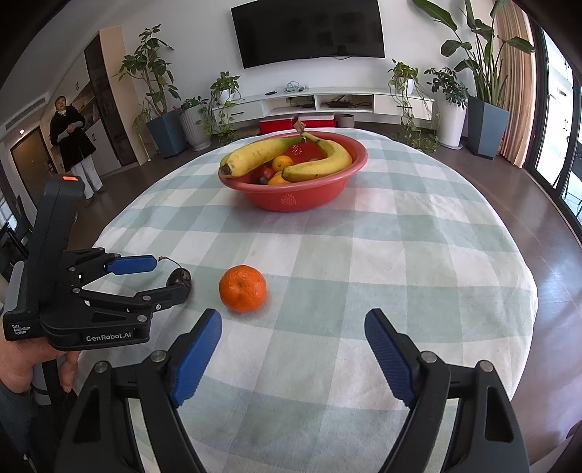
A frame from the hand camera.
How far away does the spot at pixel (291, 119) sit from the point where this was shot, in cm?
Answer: Roughly 184.2cm
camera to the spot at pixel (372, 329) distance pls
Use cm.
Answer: Roughly 10.0cm
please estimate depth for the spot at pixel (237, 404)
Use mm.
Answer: Roughly 131mm
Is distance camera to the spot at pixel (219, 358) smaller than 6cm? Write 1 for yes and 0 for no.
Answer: 0
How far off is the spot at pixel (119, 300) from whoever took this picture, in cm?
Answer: Roughly 12.7cm
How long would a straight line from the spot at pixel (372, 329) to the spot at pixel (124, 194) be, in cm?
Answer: Roughly 258.1cm
